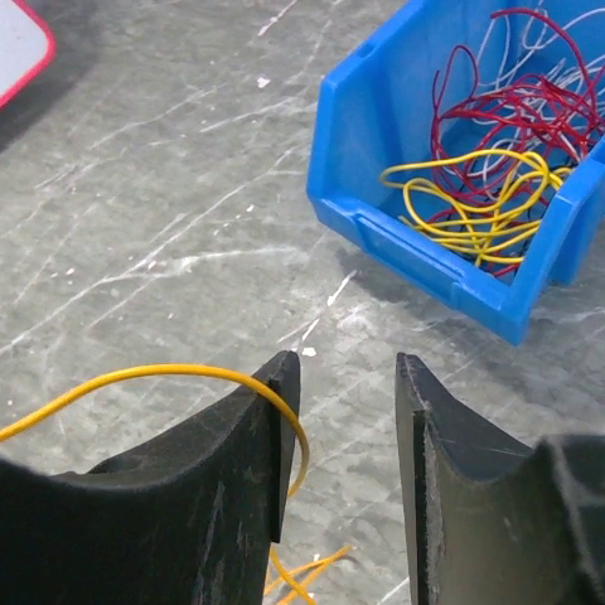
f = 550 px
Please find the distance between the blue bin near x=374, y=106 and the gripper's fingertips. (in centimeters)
About 21.8 cm straight-line.
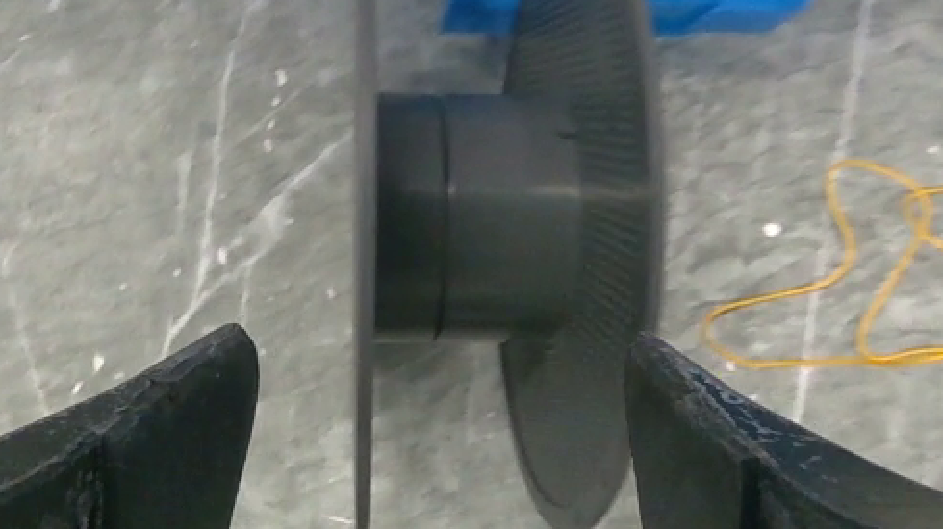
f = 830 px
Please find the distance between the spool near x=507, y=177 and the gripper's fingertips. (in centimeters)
About 10.3 cm straight-line.
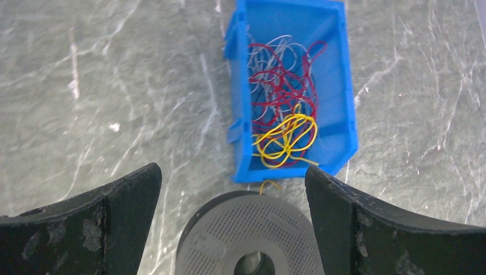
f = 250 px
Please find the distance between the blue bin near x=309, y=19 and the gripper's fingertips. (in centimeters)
About 28.8 cm straight-line.
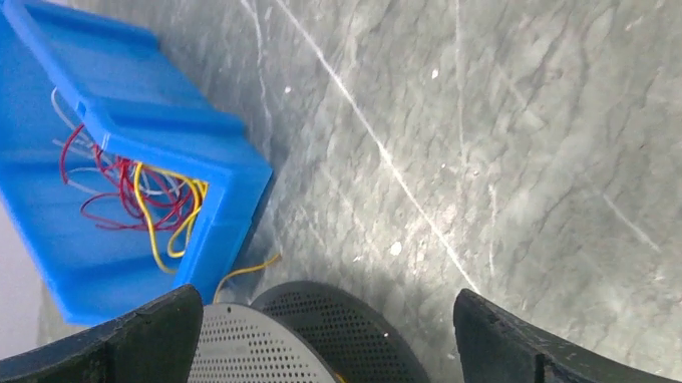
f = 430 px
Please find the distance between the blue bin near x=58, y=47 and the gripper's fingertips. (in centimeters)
About 26.6 cm straight-line.
